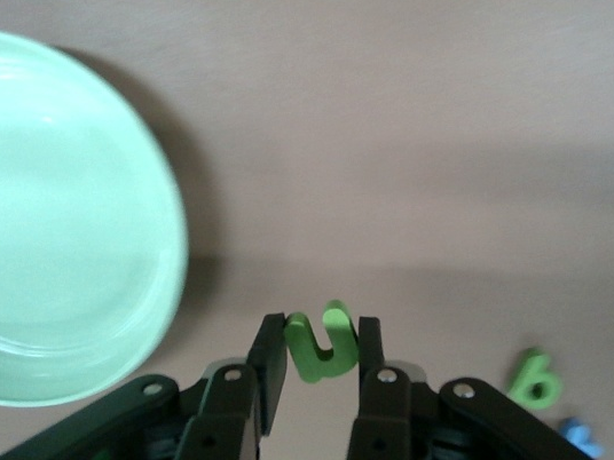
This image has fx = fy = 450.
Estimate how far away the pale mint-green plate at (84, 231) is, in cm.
23.6
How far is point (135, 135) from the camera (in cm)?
22.5
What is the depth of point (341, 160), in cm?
23.8
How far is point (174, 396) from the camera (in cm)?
11.0
